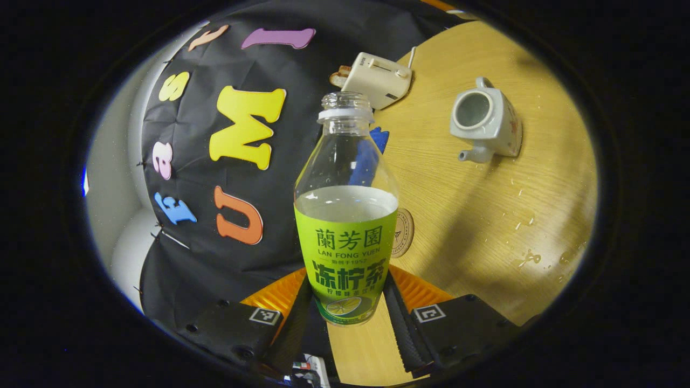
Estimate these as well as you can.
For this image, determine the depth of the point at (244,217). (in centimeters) 62.3
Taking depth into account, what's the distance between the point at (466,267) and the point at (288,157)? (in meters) 0.578
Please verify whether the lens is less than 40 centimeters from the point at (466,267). yes
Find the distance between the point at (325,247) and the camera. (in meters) 0.076
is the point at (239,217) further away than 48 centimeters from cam yes
